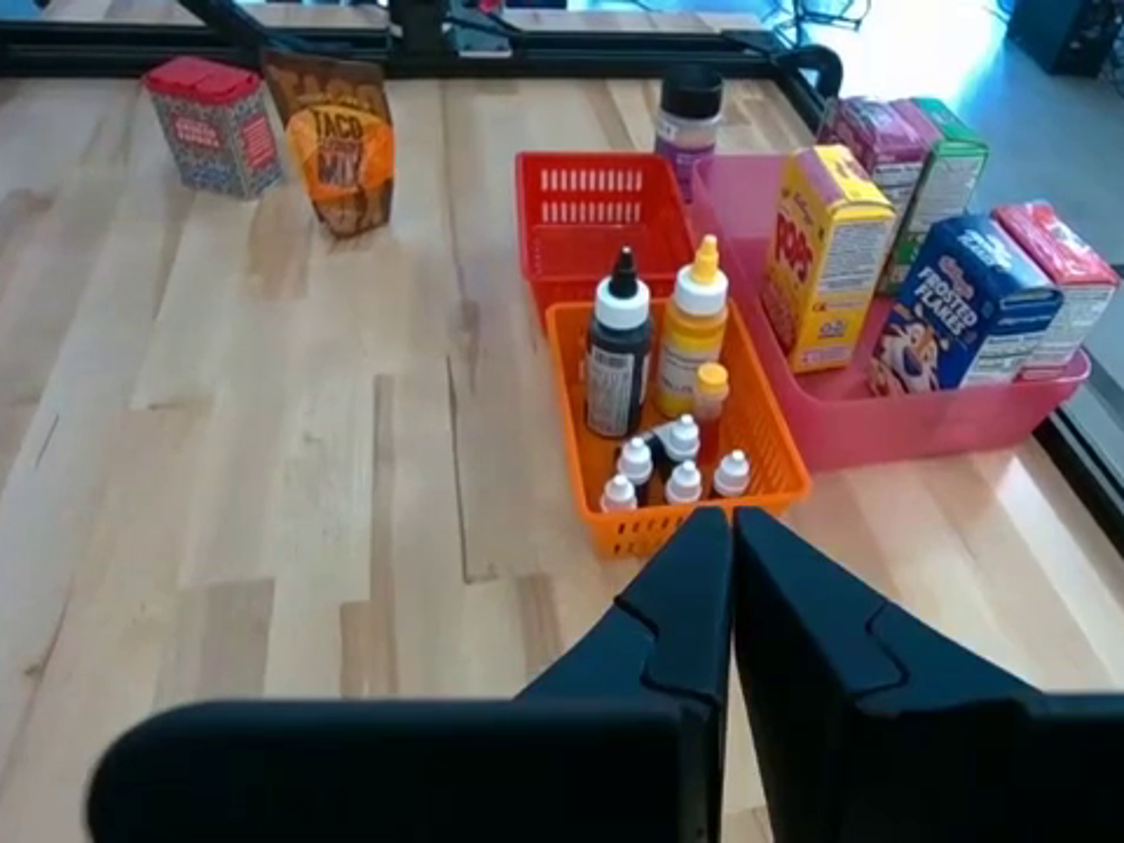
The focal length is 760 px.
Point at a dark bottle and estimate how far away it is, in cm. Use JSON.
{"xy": [617, 361], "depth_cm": 40.1}
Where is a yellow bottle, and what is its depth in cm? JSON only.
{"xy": [694, 324], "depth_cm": 40.4}
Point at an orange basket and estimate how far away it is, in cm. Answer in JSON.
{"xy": [626, 535], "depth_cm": 37.2}
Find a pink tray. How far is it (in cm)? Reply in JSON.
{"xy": [855, 429], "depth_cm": 42.2}
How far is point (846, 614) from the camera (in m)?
0.072
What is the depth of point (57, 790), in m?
0.297
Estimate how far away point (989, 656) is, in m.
0.380
